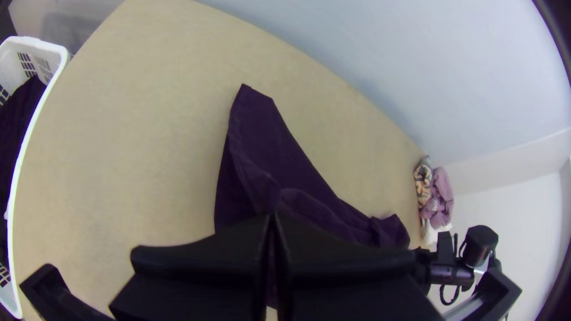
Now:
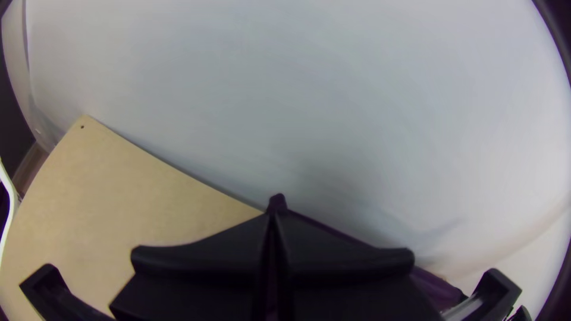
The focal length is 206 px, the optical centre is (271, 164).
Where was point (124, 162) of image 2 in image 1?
[178, 6]
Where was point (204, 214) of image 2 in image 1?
[243, 34]
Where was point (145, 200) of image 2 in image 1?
[198, 24]
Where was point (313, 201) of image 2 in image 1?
[319, 34]
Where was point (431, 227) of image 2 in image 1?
[409, 81]
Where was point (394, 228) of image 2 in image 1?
[379, 73]
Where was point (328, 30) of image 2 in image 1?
out of view
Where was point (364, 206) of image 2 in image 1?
[355, 43]
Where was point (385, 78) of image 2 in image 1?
out of view
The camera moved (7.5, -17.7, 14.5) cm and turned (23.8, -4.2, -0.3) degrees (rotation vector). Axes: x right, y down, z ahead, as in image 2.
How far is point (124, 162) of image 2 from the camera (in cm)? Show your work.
Match in image 1: (178, 6)
Lens distortion: too large to triangulate
Depth by eye: about 27.6 cm
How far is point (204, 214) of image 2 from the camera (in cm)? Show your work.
Match in image 1: (243, 34)
Lens distortion: too large to triangulate
Depth by eye: about 29.7 cm
